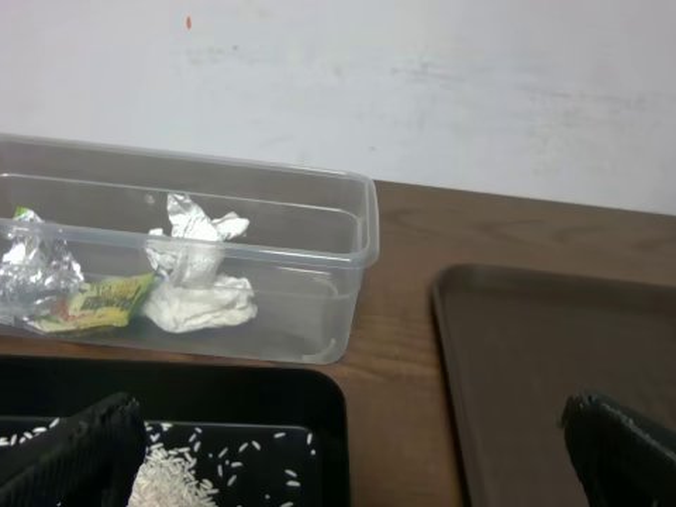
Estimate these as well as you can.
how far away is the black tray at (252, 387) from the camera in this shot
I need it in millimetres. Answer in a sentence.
Seen from the camera, the black tray at (252, 387) lies at a depth of 270 millimetres.

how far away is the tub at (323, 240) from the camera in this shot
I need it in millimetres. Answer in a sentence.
Seen from the camera, the tub at (323, 240) lies at a depth of 396 millimetres.

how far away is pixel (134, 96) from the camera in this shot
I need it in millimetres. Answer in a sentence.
Seen from the camera, pixel (134, 96) lies at a depth of 579 millimetres.

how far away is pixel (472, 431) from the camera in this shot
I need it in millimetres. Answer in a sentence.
Seen from the camera, pixel (472, 431) lies at a depth of 285 millimetres.

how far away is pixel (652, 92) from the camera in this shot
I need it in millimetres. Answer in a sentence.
Seen from the camera, pixel (652, 92) lies at a depth of 542 millimetres.

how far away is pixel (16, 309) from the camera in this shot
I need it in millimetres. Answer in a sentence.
Seen from the camera, pixel (16, 309) lies at a depth of 305 millimetres.

